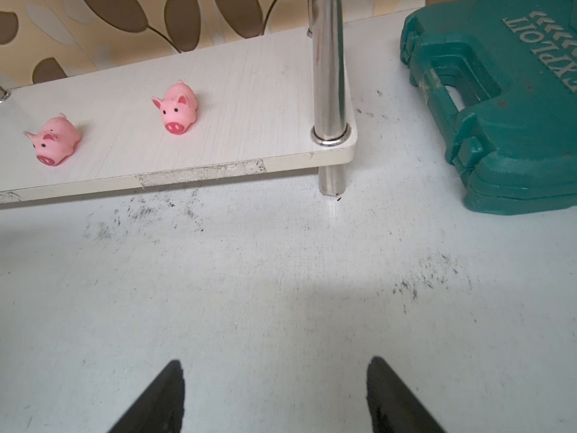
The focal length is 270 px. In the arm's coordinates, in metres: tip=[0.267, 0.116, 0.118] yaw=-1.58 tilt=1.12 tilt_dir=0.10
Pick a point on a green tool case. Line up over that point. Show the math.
Green tool case: pixel (543, 49)
Where the gripper would land: (307, 408)
Gap right in the image ≈ 0.222 m
Gap up in the image ≈ 0.230 m
Image right, in the arm's axes = (cos(yaw), sin(yaw)) = (cos(-1.58), sin(-1.58)) = (-0.009, -1.000)
Image up, in the arm's axes = (-sin(yaw), cos(yaw)) = (1.000, -0.009)
Move = gap right × image right + gap up × image up = 0.222 × (-0.009, -1.000) + 0.230 × (1.000, -0.009) = (0.228, -0.224) m
Target = tip + move = (0.267, 0.116) + (0.228, -0.224) = (0.495, -0.108) m
Length of the move = √(0.228² + (-0.224)²) = 0.320 m
Lined up to begin with (within 0.02 m)? 0.320 ≥ 0.02, so no
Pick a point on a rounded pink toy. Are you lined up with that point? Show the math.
Rounded pink toy: pixel (177, 105)
Where the gripper would land: (307, 408)
Gap right in the image ≈ -0.094 m
Gap up in the image ≈ 0.215 m
Image right, in the arm's axes = (cos(yaw), sin(yaw)) = (cos(-1.58), sin(-1.58)) = (-0.009, -1.000)
Image up, in the arm's axes = (-sin(yaw), cos(yaw)) = (1.000, -0.009)
Move = gap right × image right + gap up × image up = -0.094 × (-0.009, -1.000) + 0.215 × (1.000, -0.009) = (0.216, 0.092) m
Target = tip + move = (0.267, 0.116) + (0.216, 0.092) = (0.483, 0.208) m
Length of the move = √(0.216² + 0.092²) = 0.235 m
Lined up (within 0.02 m)? 0.235 ≥ 0.02, so no
